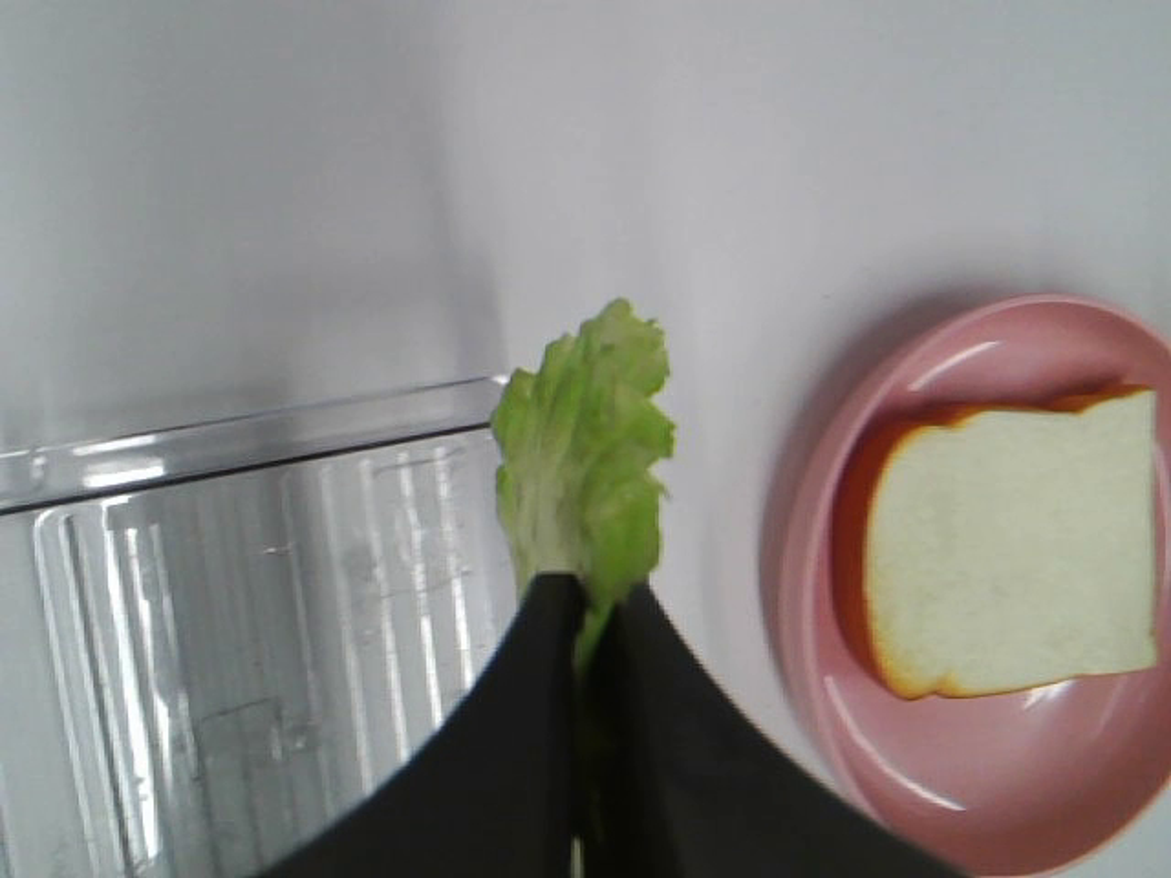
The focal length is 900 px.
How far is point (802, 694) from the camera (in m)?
0.311
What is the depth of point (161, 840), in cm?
25.2
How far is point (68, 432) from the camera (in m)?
0.240
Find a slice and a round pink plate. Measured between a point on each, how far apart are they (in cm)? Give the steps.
Slice: at (1010, 544), depth ≈ 32.1 cm
Round pink plate: at (1010, 785), depth ≈ 35.0 cm
Gap in the image plane ≈ 9.8 cm
Depth gap = 35.0 − 32.1 = 2.9 cm
Straight-line distance = √(gap in the image plane² + depth gap²) = √(9.8² + 2.9²) = 10.2 cm
